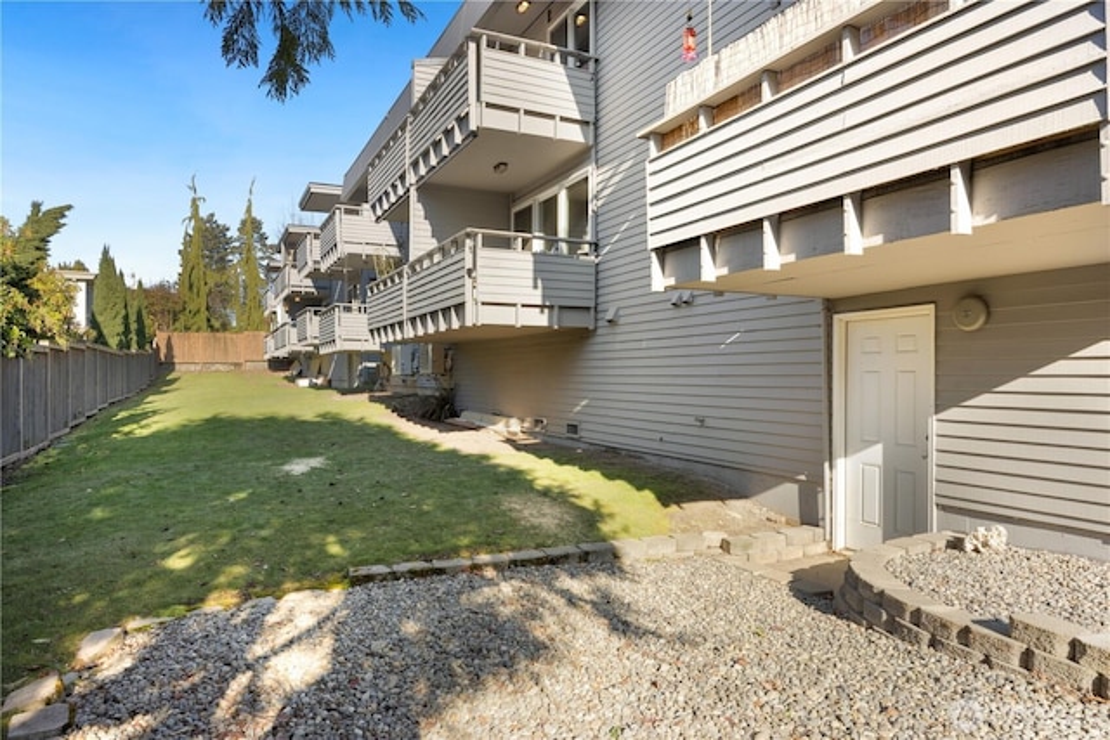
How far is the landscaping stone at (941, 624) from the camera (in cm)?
396.9
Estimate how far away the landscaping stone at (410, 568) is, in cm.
561.7
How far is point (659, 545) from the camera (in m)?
6.645
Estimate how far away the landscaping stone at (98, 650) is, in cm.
402.3
